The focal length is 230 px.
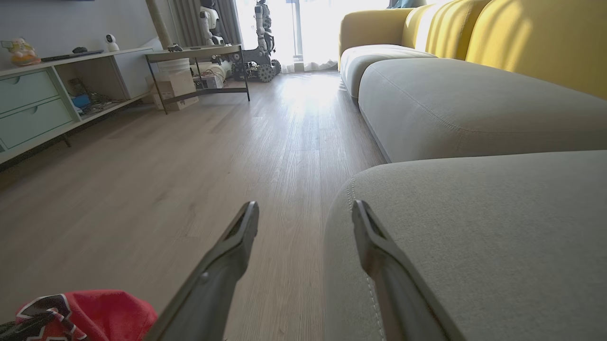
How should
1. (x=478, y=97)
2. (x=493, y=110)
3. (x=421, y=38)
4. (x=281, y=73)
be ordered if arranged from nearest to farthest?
(x=493, y=110), (x=478, y=97), (x=421, y=38), (x=281, y=73)

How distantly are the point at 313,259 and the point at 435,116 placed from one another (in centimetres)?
49.8

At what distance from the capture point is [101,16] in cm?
198.5

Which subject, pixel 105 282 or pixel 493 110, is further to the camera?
pixel 105 282

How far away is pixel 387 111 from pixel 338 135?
48.6cm

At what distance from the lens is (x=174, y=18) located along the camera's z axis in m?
3.027

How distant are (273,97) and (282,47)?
5.393 feet

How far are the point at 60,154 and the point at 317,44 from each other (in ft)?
10.410

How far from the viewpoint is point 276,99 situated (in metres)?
2.215

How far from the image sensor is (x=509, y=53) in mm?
1004

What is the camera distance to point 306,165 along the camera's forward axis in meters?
1.115

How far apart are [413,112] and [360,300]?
618 mm

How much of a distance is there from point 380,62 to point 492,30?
21.11 inches

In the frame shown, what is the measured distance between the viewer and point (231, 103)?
2.241m

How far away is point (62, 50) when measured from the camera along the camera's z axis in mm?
1663

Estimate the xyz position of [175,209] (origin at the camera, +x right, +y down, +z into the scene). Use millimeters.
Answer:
(-486, 149, 902)

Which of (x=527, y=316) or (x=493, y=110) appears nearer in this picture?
(x=527, y=316)

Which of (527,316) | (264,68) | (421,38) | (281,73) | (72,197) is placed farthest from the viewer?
(281,73)

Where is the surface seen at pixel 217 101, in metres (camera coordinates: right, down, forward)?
(-0.834, -0.677, 2.312)

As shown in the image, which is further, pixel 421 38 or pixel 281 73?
pixel 281 73

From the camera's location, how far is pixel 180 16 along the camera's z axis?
3.036 metres

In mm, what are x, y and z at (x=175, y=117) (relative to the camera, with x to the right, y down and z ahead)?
(-1062, -447, 1968)

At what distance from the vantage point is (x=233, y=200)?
0.916 m
